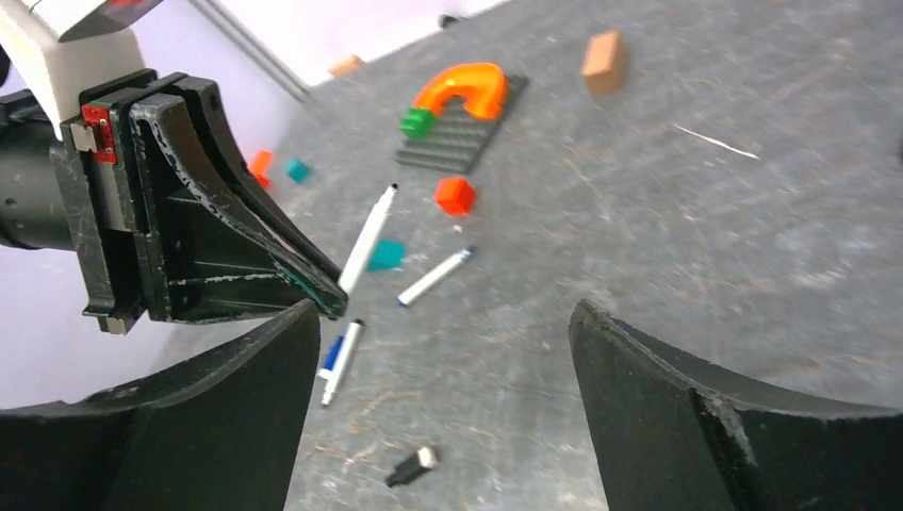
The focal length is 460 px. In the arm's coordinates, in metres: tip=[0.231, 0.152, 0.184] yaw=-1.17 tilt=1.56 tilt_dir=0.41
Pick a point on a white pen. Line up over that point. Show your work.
White pen: at (449, 265)
Where the gripper would land: (621, 442)
Offset right in the picture ≈ -0.111 m
Offset up in the picture ≈ 0.169 m
Picture right, in the arm's axes = (cos(yaw), sin(yaw)) = (cos(-1.17), sin(-1.17)) = (0.390, -0.921)
Picture up, in the arm's axes = (-sin(yaw), cos(yaw)) = (0.921, 0.390)
Move = offset right × picture right + offset up × picture up = -0.111 × (0.390, -0.921) + 0.169 × (0.921, 0.390) = (0.112, 0.168) m
Goal = tip + move = (0.231, 0.152) + (0.112, 0.168) = (0.343, 0.320) m
Distance to move = √(0.112² + 0.168²) = 0.202 m
Lined up to begin with (within 0.02 m)? 0.202 ≥ 0.02, so no
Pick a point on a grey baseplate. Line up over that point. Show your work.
Grey baseplate: at (446, 151)
Where the gripper would land: (621, 442)
Offset right in the picture ≈ -0.111 m
Offset up in the picture ≈ 0.318 m
Picture right, in the arm's axes = (cos(yaw), sin(yaw)) = (cos(-1.17), sin(-1.17)) = (0.390, -0.921)
Picture up, in the arm's axes = (-sin(yaw), cos(yaw)) = (0.921, 0.390)
Move = offset right × picture right + offset up × picture up = -0.111 × (0.390, -0.921) + 0.318 × (0.921, 0.390) = (0.250, 0.226) m
Goal = tip + move = (0.231, 0.152) + (0.250, 0.226) = (0.481, 0.378) m
Distance to move = √(0.250² + 0.226²) = 0.337 m
Lined up to begin with (within 0.02 m)? 0.337 ≥ 0.02, so no
